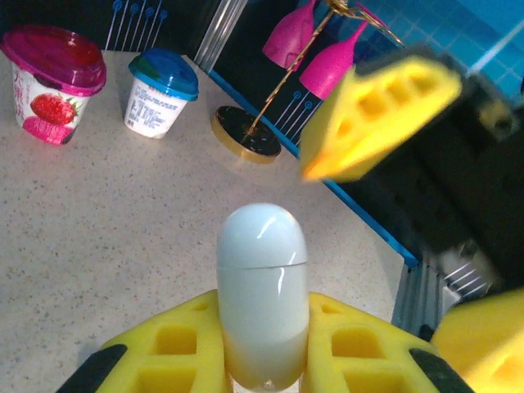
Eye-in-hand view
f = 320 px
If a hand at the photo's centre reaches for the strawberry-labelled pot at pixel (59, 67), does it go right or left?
left
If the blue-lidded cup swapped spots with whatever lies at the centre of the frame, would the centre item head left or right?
left
